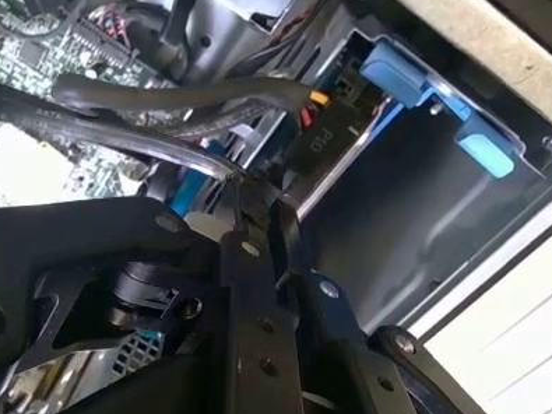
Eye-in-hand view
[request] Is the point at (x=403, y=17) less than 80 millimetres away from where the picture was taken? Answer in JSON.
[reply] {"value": false}
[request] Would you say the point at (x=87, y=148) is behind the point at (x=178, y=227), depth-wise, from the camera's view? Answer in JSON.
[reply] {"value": true}
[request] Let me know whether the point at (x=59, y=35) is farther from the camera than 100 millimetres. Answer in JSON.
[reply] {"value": true}
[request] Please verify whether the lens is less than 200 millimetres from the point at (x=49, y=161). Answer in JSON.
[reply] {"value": false}
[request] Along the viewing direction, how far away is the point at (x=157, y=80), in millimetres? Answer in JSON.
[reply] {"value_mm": 287}
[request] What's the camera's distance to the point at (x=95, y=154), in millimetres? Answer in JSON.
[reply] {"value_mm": 308}
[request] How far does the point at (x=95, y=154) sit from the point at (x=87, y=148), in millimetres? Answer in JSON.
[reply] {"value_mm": 6}
